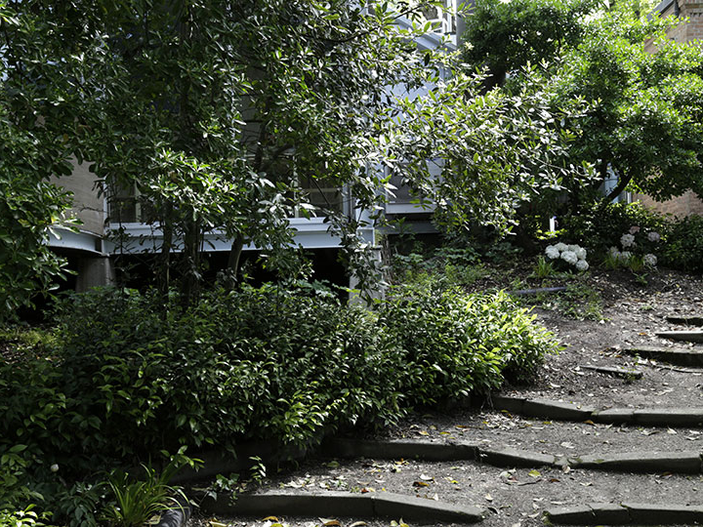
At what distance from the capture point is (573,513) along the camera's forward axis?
3603 mm

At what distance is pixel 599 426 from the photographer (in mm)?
5103

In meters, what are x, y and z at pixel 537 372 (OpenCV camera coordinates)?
(1.88, 1.10, 6.14)

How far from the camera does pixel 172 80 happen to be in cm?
387

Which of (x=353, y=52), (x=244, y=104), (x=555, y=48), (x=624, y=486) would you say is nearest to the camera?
(x=624, y=486)

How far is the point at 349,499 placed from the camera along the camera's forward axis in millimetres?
3826

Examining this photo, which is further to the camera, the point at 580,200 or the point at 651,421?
the point at 580,200

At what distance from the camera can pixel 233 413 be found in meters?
3.91

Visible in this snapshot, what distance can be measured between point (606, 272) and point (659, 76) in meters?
3.55

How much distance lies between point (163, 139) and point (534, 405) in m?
3.85

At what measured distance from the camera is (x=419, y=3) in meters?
4.92

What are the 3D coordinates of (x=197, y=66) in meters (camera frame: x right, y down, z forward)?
(-0.95, -1.22, 3.74)

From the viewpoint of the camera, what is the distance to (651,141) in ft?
31.9

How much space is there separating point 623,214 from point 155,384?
1001 cm

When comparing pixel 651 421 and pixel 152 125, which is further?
pixel 651 421

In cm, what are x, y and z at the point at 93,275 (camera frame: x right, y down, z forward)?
(-352, 17, 823)

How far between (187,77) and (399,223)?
1.95m

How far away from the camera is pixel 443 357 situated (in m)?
5.28

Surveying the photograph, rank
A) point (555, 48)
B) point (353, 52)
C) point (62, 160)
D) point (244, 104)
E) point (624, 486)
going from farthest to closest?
point (555, 48) > point (244, 104) > point (353, 52) > point (624, 486) > point (62, 160)

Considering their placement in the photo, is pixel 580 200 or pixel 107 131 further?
pixel 580 200

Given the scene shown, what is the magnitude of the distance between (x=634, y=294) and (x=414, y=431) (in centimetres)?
570

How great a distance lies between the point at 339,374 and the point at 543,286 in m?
5.78

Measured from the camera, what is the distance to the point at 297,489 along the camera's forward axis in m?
3.98
